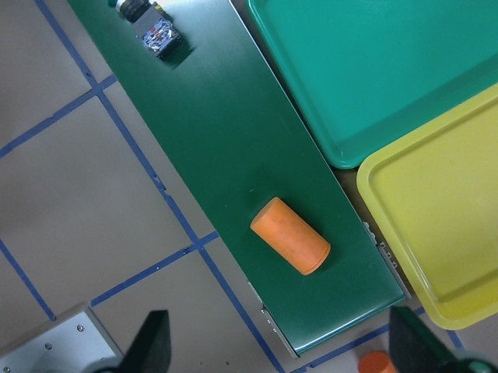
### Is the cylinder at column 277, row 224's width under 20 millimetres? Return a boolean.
False

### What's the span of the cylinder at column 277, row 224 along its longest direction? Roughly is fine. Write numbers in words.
Eighty-eight millimetres.

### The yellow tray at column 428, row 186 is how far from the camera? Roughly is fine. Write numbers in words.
Four hundred seventy-one millimetres.

